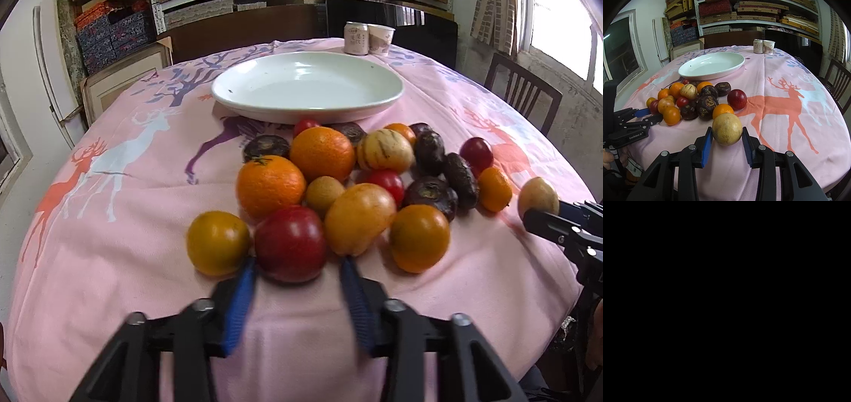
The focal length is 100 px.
- 3D dist the point at (768, 145) to the tan round fruit at (727, 129) (millimetres): 72
- nearer the camera, the point at (725, 76) or the tan round fruit at (727, 129): tan round fruit at (727, 129)
- farther from lens, the point at (795, 67) or the point at (777, 94): point at (795, 67)
